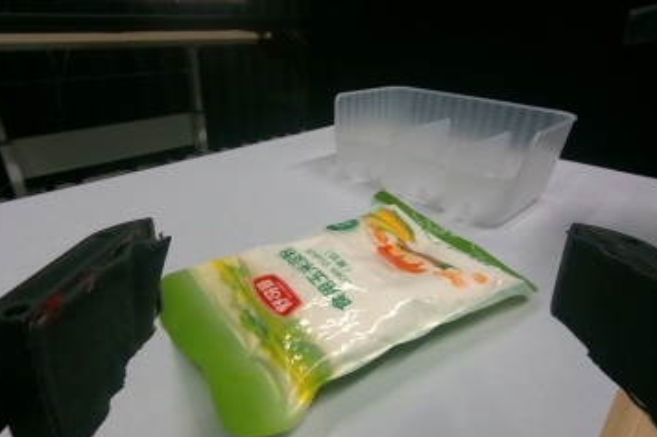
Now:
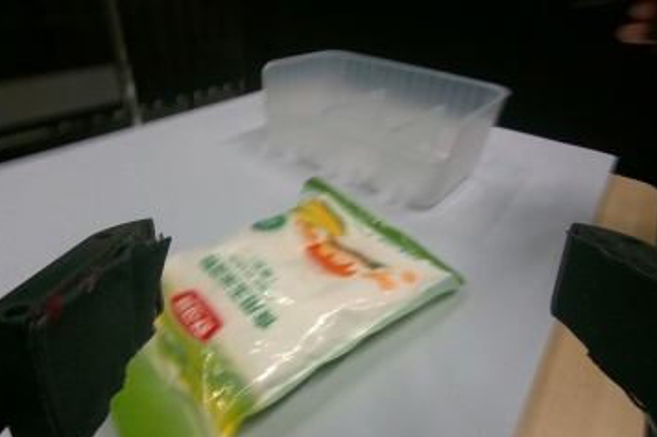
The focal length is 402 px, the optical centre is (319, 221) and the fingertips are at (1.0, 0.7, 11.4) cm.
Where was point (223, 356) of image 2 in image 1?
[302, 330]
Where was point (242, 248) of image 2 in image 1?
[318, 242]
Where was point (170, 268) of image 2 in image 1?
[252, 256]
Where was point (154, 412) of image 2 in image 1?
[237, 373]
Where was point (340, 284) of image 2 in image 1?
[412, 279]
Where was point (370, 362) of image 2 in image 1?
[444, 353]
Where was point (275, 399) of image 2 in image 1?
[351, 371]
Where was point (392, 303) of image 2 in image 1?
[464, 299]
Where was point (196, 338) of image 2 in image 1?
[277, 313]
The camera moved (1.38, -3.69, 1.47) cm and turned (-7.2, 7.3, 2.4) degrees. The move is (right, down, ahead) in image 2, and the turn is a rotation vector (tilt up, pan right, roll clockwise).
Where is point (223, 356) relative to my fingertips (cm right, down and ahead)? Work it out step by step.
Match in image 1: (302, 330)
Lens distortion: small
Corrected for the turn = (302, 330) rotated by (7.2, -7.3, -2.4) degrees = (255, 280)
Parallax in y = 280 - 356 = -76 px
Pixels from centre = 280 - 221 = 59 px
Depth = (focal length * move down - pixels from centre * move ahead) / parallax = (402 * (-3.69) - 59 * 1.47) / (-76) = (-1483.38 - 86.73) / (-76) = -1570.11 / (-76) = 20.7 cm
Right of the camera = (x - centre x) * depth / focal length = (223 - 319) * 20.7 / 402 = -4.9 cm
Down from the camera = (y - centre y) * depth / focal length = (356 - 221) * 20.7 / 402 = 7.0 cm
Offset = (right, down, depth) - fingertips = (-4.9, 7.0, 20.7) - (1.0, 0.7, 11.4) = (-5.9, 6.3, 9.3) cm
Would the fingertips close on that exact spot? no
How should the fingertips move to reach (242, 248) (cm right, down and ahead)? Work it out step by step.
Match in image 1: (318, 242)
Lens distortion: small
Corrected for the turn = (318, 242) rotated by (7.2, -7.3, -2.4) degrees = (266, 192)
Parallax in y = 192 - 248 = -56 px
Pixels from centre = 192 - 221 = -29 px
Depth = (focal length * move down - pixels from centre * move ahead) / parallax = (402 * (-3.69) - (-29) * 1.47) / (-56) = (-1483.38 - (-42.63)) / (-56) = -1440.75 / (-56) = 25.7 cm
Right of the camera = (x - centre x) * depth / focal length = (242 - 319) * 25.7 / 402 = -4.9 cm
Down from the camera = (y - centre y) * depth / focal length = (248 - 221) * 25.7 / 402 = 1.7 cm
Offset = (right, down, depth) - fingertips = (-4.9, 1.7, 25.7) - (1.0, 0.7, 11.4) = (-5.9, 1.0, 14.3) cm
Would the fingertips close on that exact spot? no
